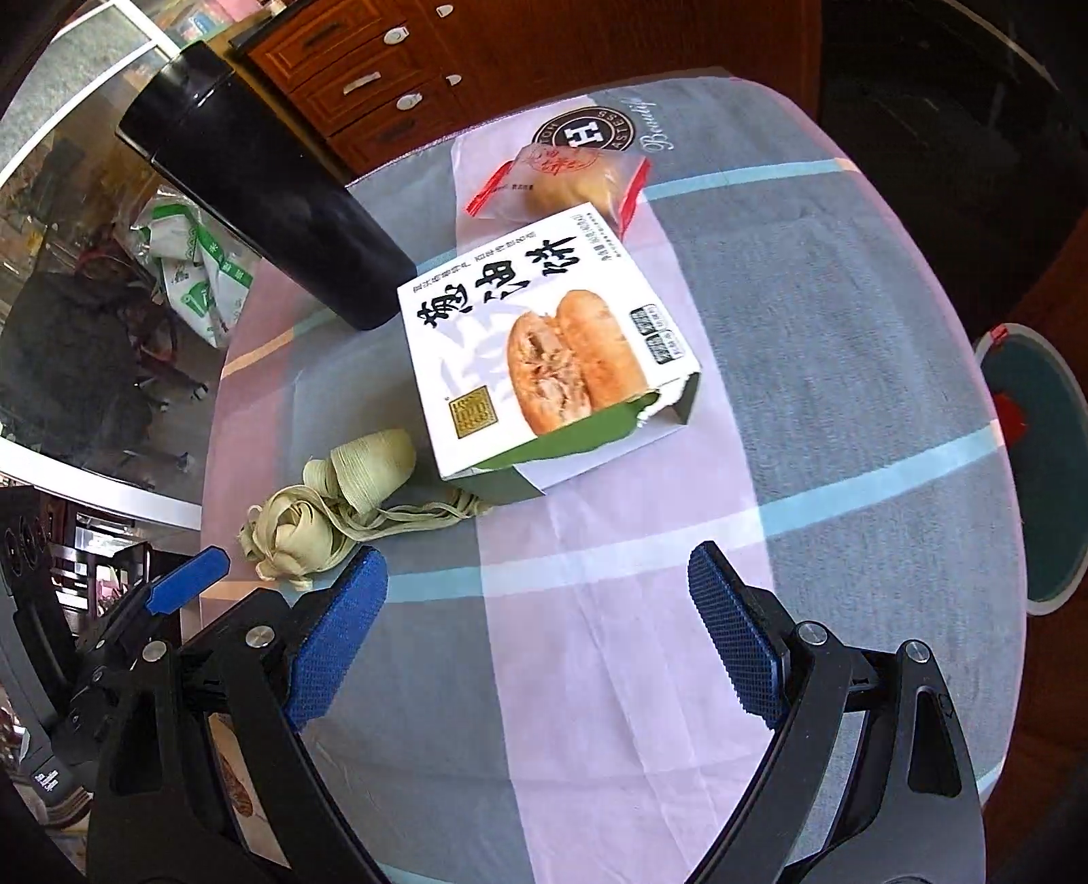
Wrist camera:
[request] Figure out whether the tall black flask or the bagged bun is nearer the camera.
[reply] The tall black flask
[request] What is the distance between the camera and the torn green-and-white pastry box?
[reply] About 14.1 cm
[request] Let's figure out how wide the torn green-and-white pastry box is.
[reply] About 9.4 cm
